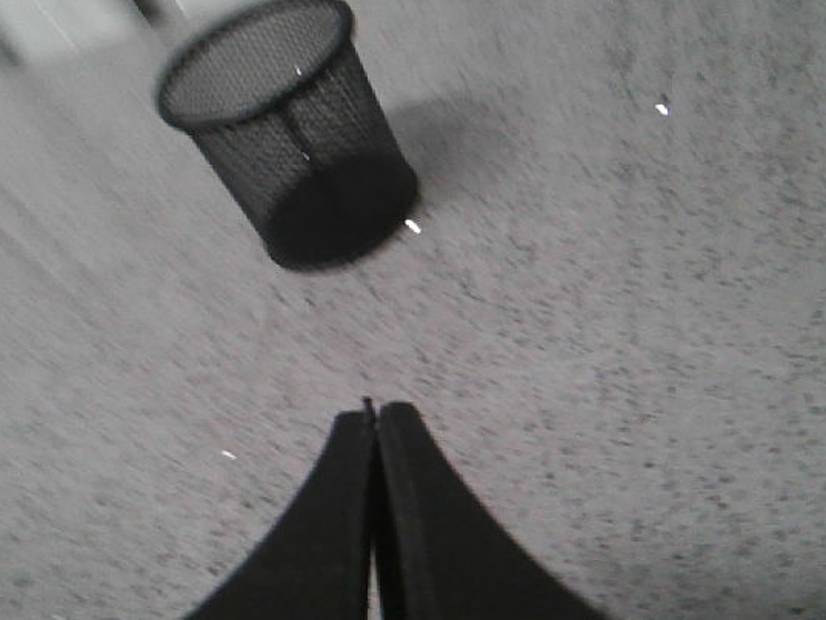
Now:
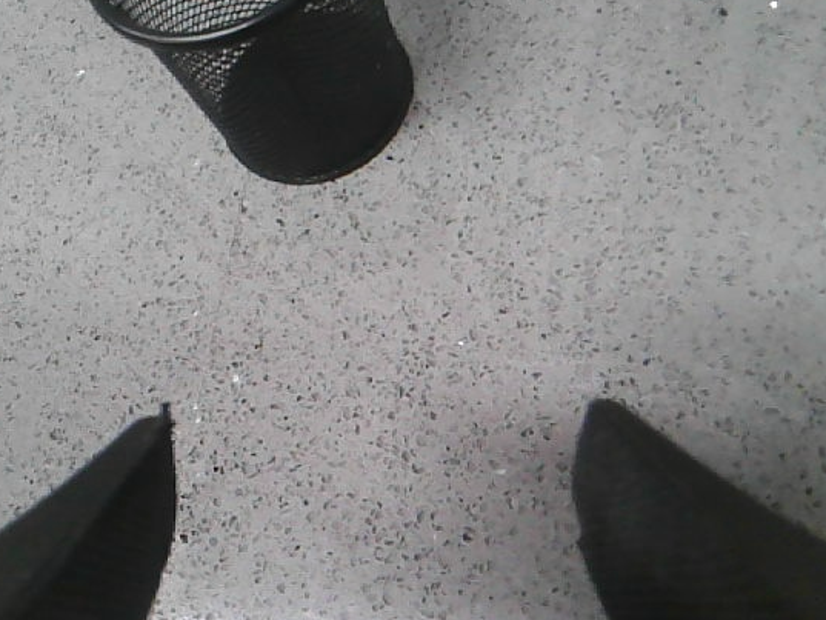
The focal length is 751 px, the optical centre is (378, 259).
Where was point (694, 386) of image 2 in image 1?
[680, 363]
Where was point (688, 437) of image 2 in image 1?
[681, 405]
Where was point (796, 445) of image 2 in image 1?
[783, 396]
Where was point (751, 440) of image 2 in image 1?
[740, 399]
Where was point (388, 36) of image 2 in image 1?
[389, 138]
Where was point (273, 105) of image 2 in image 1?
[294, 181]
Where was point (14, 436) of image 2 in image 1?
[65, 505]
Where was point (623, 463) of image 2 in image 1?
on the gripper
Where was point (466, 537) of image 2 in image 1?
hidden
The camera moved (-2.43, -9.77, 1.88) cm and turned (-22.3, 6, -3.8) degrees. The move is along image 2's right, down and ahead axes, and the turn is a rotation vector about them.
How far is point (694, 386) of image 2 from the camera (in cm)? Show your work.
Same point in image 1: (680, 363)
Lens distortion: small
Corrected for the turn = (680, 363) rotated by (22.3, -6, 3.8) degrees = (598, 85)
Shift in y = 85 - 386 = -301 px
Pixels from centre = 85 - 259 = -174 px
Depth = (focal length · move down - pixels from centre · move ahead) / shift = (751 · (-9.77) - (-174) · 1.88) / (-301) = (-7337.27 - (-327.12)) / (-301) = -7010.15 / (-301) = 23.3 cm
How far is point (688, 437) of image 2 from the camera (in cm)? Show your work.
Same point in image 1: (681, 405)
Lens distortion: small
Corrected for the turn = (681, 405) rotated by (22.3, -6, 3.8) degrees = (591, 126)
Shift in y = 126 - 437 = -311 px
Pixels from centre = 126 - 259 = -133 px
Depth = (focal length · move down - pixels from centre · move ahead) / shift = (751 · (-9.77) - (-133) · 1.88) / (-311) = (-7337.27 - (-250.04)) / (-311) = -7087.23 / (-311) = 22.8 cm
